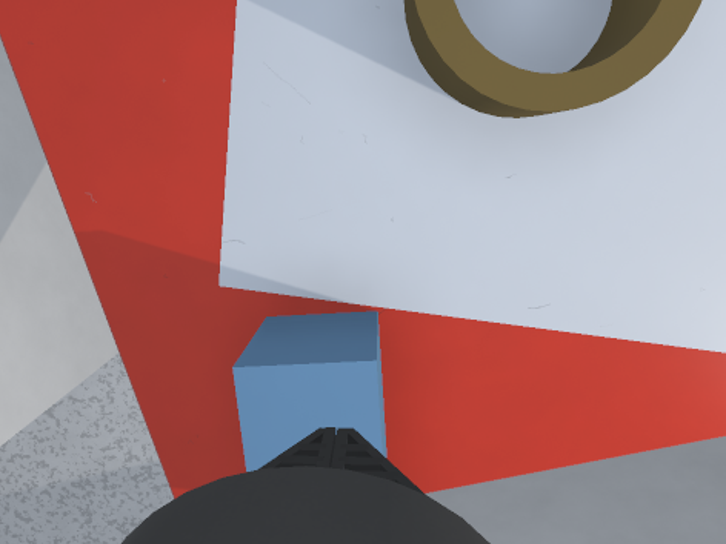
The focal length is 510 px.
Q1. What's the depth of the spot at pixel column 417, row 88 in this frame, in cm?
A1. Roughly 22.6 centimetres

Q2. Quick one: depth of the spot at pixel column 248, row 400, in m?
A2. Roughly 0.201 metres

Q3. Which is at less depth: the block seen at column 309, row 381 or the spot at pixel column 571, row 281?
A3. The block seen at column 309, row 381

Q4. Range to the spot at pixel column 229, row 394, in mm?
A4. Roughly 267 millimetres

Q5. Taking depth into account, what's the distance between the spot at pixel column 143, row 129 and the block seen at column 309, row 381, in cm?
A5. Roughly 14.0 centimetres

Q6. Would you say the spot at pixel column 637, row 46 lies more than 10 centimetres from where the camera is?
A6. Yes

